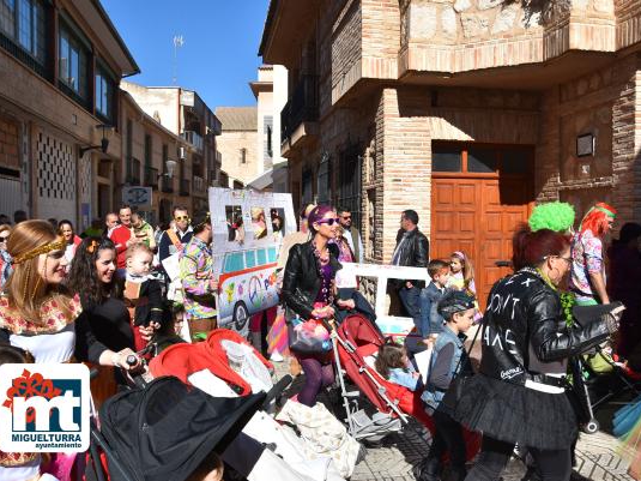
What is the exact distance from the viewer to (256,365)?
4426 millimetres

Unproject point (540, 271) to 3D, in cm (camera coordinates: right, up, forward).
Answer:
(117, -16, 326)

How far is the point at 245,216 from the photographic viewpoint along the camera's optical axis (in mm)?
6831

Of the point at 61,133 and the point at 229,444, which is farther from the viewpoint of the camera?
the point at 61,133

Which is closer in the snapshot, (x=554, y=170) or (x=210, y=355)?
(x=210, y=355)

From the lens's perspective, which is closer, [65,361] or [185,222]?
[65,361]

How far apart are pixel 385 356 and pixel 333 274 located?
99 centimetres

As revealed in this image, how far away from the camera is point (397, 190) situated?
10.1m

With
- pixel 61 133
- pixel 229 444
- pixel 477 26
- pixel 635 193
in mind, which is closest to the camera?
pixel 229 444

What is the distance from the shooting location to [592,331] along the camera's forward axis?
2.97 metres

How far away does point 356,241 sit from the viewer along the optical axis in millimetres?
9747

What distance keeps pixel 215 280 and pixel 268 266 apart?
1450mm

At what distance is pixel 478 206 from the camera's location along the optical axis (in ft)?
35.1

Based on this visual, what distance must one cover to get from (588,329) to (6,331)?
2820 mm

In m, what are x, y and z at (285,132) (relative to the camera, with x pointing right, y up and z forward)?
(-1.27, 3.93, 22.68)

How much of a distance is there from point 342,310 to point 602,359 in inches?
91.6

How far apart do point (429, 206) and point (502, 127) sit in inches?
73.3

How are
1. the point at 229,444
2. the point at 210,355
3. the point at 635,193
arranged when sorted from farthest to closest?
the point at 635,193 > the point at 210,355 > the point at 229,444

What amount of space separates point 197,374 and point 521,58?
7.01 meters

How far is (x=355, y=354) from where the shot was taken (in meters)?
4.86

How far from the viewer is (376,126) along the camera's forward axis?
10613 millimetres

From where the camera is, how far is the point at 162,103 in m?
43.9

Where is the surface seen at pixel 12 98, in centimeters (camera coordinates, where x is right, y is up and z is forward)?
(-629, 289, 1284)
